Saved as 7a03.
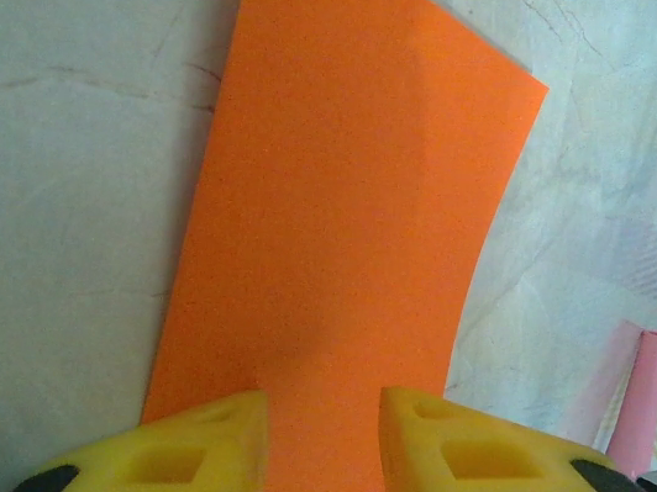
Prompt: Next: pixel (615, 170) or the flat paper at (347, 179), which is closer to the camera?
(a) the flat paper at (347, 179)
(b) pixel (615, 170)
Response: a

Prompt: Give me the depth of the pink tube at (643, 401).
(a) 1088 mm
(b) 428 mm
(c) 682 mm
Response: b

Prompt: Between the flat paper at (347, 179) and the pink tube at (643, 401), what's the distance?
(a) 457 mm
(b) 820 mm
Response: a

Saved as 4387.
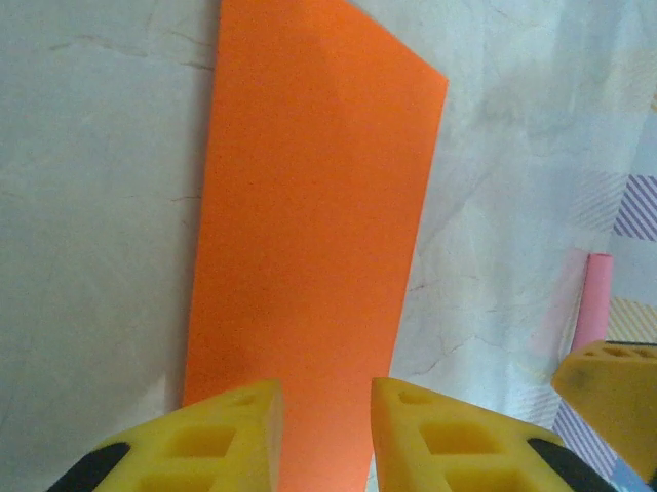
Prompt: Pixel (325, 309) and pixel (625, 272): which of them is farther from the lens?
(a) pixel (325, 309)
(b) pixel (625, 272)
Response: b

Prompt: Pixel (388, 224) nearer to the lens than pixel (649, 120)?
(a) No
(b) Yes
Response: b

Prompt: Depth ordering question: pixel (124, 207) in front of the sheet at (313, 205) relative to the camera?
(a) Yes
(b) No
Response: a

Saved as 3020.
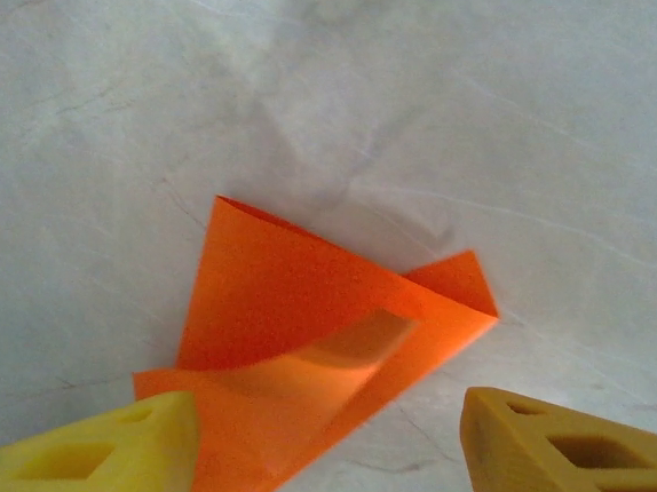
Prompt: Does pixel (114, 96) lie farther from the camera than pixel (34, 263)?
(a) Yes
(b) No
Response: b

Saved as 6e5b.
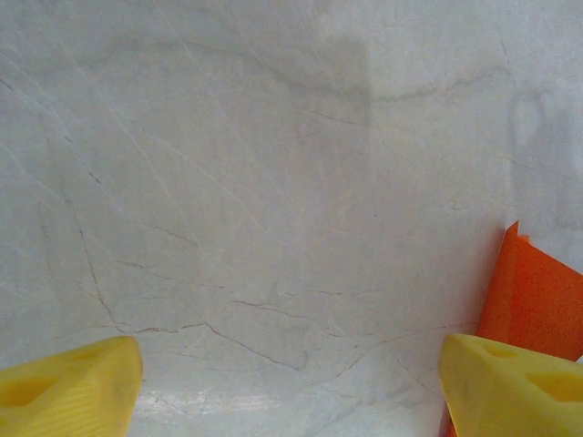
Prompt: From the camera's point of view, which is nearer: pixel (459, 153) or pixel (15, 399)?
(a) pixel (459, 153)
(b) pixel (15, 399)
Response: b

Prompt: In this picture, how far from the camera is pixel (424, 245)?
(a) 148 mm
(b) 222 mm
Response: b

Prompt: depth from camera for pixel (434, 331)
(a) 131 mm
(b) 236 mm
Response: b

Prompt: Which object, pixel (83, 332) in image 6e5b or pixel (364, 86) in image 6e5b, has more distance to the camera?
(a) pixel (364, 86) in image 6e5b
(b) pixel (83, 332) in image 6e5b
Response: a

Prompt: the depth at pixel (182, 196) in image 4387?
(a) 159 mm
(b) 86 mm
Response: b

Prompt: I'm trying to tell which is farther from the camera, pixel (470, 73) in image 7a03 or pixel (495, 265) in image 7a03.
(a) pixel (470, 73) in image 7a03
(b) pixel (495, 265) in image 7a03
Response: b

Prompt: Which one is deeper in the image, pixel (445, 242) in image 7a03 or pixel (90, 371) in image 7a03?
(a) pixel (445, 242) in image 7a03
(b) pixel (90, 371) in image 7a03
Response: a

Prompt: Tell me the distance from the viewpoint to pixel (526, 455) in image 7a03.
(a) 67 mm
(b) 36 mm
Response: a

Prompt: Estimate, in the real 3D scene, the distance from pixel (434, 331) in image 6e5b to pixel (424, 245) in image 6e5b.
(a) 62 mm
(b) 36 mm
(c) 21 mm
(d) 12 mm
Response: a

